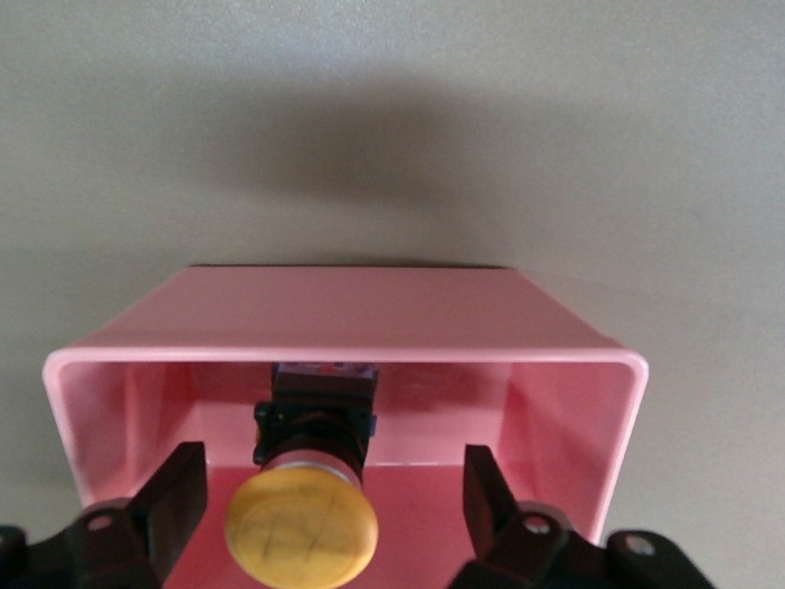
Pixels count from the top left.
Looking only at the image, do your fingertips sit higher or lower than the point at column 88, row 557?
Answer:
Higher.
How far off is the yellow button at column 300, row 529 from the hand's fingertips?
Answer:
Approximately 4.5 cm.
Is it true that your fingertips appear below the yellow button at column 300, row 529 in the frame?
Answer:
No.
